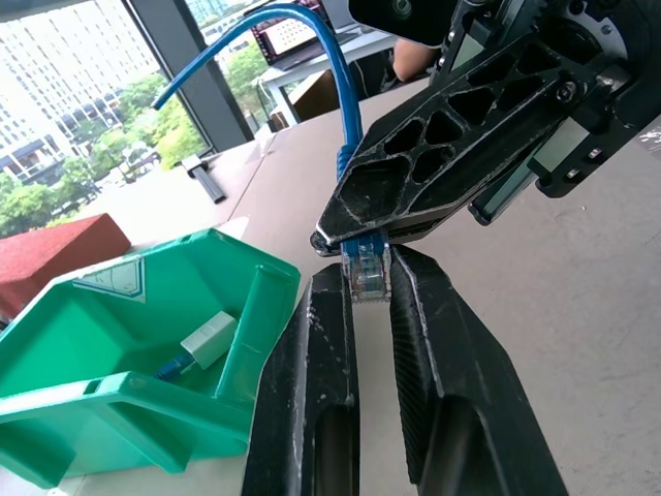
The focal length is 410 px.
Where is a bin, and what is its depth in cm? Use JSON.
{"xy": [86, 408], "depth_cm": 19.0}
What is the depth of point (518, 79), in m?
0.10
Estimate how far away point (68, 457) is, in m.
0.23
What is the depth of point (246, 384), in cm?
20.1
